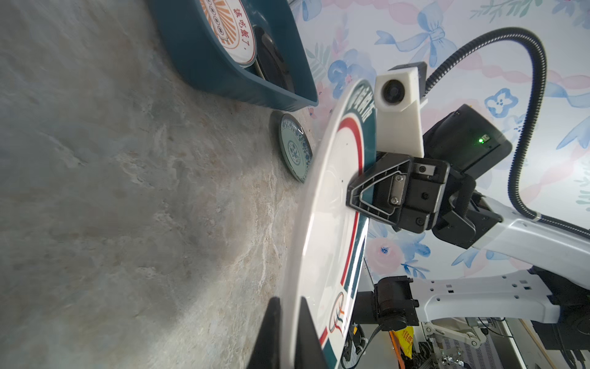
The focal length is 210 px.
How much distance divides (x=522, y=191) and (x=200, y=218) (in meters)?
0.786

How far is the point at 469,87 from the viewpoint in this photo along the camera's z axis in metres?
0.535

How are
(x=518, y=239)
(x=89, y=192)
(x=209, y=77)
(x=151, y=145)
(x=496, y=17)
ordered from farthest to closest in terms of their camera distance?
(x=496, y=17) → (x=518, y=239) → (x=209, y=77) → (x=151, y=145) → (x=89, y=192)

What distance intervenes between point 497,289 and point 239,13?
60.6cm

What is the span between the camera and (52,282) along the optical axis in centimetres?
11.6

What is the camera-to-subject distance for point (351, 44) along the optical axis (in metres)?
0.608

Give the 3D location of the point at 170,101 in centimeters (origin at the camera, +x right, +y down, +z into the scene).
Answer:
(-12.5, -8.3, 21.3)

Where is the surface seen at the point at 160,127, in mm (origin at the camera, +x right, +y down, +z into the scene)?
(-124, -54, 197)

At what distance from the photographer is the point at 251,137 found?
325 millimetres

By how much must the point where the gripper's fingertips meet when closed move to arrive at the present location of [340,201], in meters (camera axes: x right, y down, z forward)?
(0.036, -0.041, 0.054)

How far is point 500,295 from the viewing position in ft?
1.145

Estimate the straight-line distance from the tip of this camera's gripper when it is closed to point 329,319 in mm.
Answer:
65

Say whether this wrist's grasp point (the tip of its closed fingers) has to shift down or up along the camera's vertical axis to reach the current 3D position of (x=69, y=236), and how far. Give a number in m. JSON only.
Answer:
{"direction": "up", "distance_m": 0.022}

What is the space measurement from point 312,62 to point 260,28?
31.3 centimetres

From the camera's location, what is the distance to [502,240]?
0.274 m

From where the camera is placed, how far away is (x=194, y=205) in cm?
20.8

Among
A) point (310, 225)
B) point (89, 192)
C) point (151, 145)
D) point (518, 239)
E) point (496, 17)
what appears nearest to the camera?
point (310, 225)

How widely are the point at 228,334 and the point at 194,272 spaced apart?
69mm

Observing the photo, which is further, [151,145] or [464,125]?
[464,125]

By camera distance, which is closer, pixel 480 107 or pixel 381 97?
pixel 381 97

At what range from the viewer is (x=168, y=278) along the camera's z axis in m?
0.170

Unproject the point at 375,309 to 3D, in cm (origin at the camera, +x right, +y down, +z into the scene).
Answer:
(18.0, 24.2, 43.7)

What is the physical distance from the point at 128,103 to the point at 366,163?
0.211 metres

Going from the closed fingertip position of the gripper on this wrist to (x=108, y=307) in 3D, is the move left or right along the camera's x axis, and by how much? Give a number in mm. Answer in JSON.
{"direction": "left", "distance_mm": 118}

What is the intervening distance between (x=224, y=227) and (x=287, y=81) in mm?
351

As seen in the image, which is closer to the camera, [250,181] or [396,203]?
[396,203]

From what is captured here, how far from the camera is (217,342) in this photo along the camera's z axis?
193 mm
